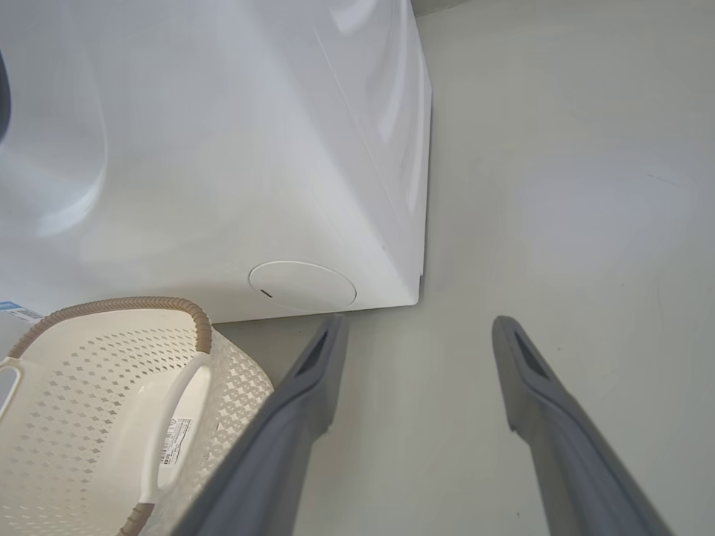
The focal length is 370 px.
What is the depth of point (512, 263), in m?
0.415
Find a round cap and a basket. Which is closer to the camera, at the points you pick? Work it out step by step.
Round cap: pixel (302, 286), depth ≈ 37.5 cm
Basket: pixel (81, 402), depth ≈ 42.8 cm
Comparison: 37.5 < 42.8
Closer: round cap
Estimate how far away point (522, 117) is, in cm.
53.5
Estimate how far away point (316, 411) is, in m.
0.078
